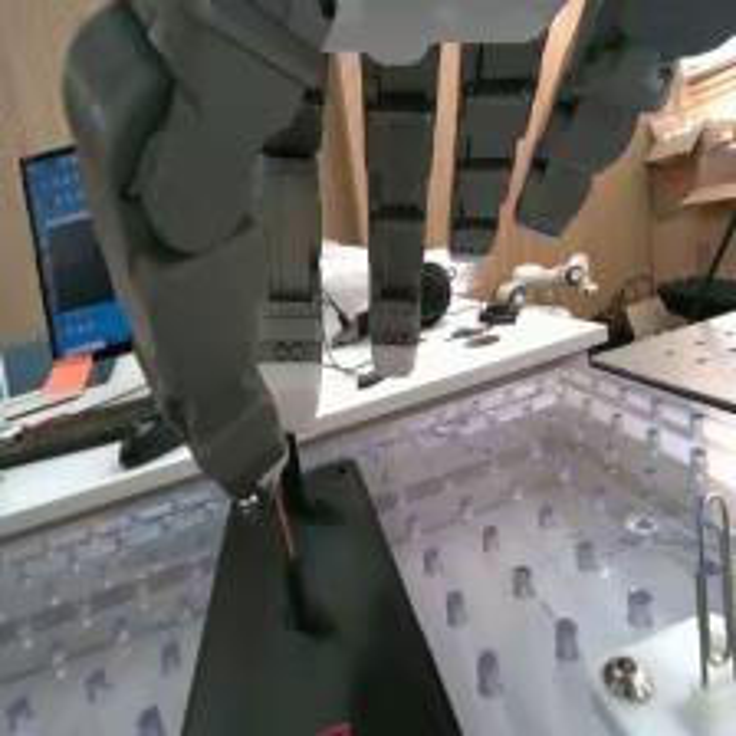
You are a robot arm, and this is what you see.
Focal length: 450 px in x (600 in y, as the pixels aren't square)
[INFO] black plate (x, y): (336, 658)
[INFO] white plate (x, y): (691, 698)
